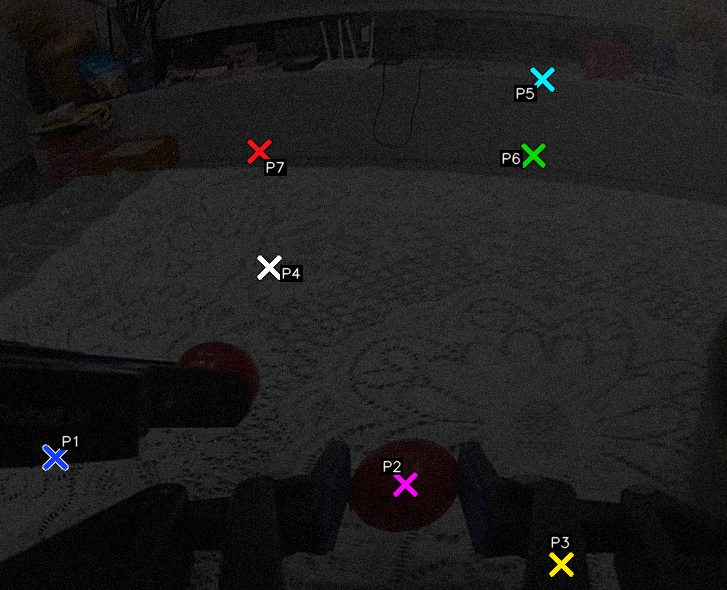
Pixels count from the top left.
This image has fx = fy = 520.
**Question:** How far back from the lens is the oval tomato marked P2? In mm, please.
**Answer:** 129 millimeters

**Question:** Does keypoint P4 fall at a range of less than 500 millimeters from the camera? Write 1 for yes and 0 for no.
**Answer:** 1

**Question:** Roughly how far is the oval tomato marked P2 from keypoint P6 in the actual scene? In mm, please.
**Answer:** 1637 millimeters

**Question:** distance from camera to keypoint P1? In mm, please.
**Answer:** 84 millimeters

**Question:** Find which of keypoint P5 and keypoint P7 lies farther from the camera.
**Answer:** keypoint P7

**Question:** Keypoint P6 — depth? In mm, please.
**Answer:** 1594 millimeters

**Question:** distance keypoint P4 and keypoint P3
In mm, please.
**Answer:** 352 millimeters

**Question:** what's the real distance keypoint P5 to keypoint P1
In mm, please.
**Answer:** 1649 millimeters

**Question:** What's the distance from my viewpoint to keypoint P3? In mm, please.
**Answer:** 63 millimeters

